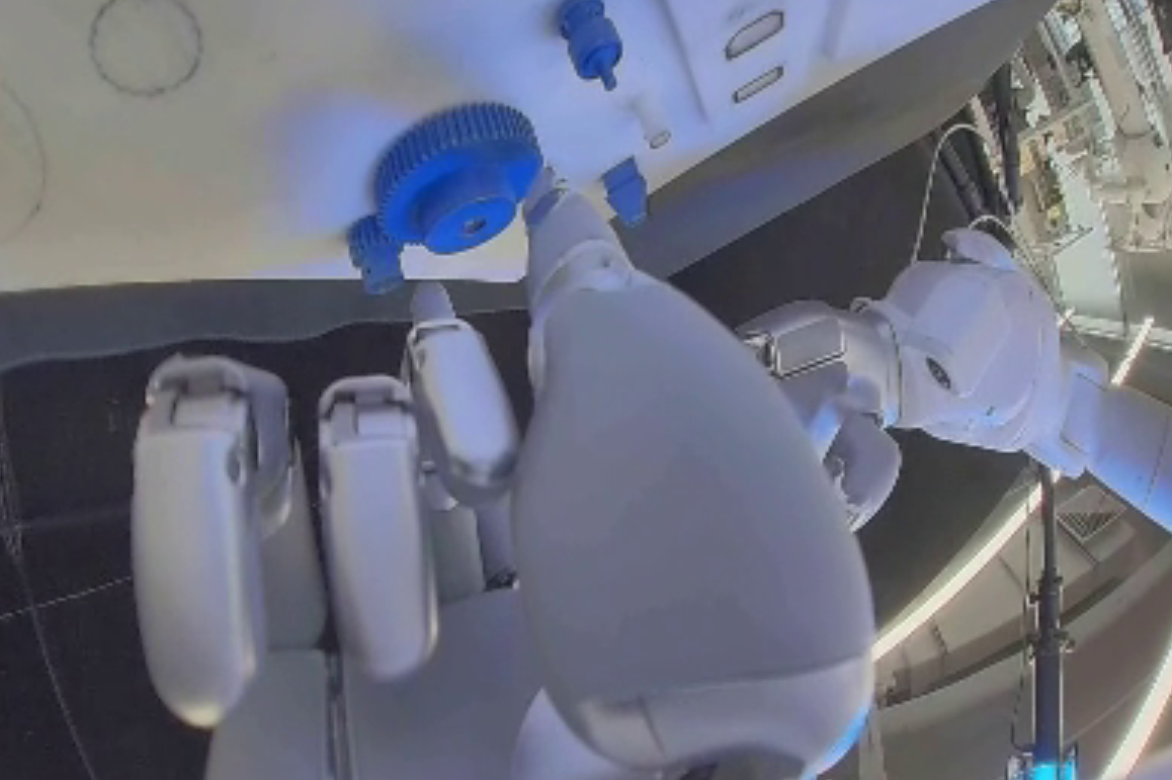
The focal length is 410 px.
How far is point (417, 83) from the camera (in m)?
0.102
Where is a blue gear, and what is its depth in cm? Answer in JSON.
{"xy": [459, 177], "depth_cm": 12.7}
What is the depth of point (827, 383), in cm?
18.6
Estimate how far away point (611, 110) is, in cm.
15.4
